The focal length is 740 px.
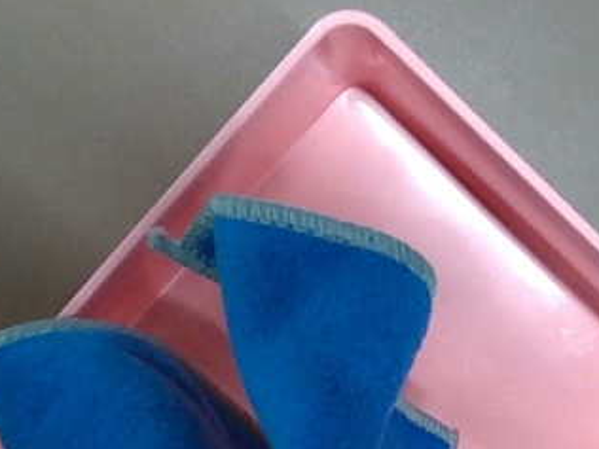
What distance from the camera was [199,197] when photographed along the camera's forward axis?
0.253 meters

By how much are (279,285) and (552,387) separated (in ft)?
0.711

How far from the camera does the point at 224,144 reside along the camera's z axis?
224 millimetres

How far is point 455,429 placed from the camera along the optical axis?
1.009 feet

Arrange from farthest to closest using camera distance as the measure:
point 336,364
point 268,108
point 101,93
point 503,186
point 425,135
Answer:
point 101,93 → point 425,135 → point 503,186 → point 268,108 → point 336,364

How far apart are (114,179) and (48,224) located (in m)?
0.037

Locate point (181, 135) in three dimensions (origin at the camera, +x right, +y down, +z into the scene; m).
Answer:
(-0.051, -0.038, 0.328)

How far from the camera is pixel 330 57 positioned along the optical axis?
250 mm

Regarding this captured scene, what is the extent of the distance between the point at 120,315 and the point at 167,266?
2.8 cm

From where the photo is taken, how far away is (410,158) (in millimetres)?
319

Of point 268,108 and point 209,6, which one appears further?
point 209,6

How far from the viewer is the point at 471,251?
321mm

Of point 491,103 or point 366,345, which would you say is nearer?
point 366,345

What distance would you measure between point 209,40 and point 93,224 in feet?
0.313

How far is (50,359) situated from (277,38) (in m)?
0.182

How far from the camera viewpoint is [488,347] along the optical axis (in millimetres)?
326

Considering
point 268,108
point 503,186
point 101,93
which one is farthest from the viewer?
point 101,93

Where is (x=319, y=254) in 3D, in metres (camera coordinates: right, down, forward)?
(0.005, 0.007, 0.161)

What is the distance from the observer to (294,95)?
0.257 metres

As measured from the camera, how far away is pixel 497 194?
297 millimetres

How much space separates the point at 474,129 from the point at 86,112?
184 mm

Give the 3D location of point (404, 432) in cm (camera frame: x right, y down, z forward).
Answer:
(3.3, 6.6, 22.8)

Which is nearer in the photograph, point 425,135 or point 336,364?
point 336,364
